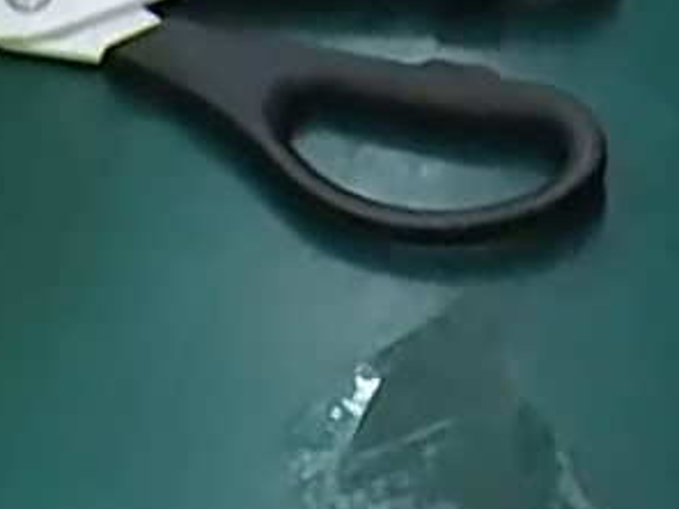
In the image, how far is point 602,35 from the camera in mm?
321

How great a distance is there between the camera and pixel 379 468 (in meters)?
0.277

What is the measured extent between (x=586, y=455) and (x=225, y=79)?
9.8 centimetres

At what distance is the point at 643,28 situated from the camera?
323 millimetres

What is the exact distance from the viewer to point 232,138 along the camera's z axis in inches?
11.92

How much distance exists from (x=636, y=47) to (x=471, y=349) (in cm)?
7.9

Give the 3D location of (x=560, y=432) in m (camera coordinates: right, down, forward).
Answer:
(0.039, 0.031, 0.277)

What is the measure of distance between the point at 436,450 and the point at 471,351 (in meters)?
0.020

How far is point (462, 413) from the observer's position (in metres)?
0.282

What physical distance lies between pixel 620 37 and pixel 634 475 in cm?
9.7

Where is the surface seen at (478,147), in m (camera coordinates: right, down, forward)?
(0.027, -0.021, 0.308)

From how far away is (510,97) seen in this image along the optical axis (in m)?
0.300

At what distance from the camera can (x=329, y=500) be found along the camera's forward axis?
27.6 cm

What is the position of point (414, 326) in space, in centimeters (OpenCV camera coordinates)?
(1.4, 1.3, 29.1)

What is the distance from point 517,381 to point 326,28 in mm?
88

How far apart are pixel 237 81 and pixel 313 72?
0.048 ft

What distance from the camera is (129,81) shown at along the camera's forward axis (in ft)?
1.024

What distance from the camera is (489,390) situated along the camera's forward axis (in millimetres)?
283
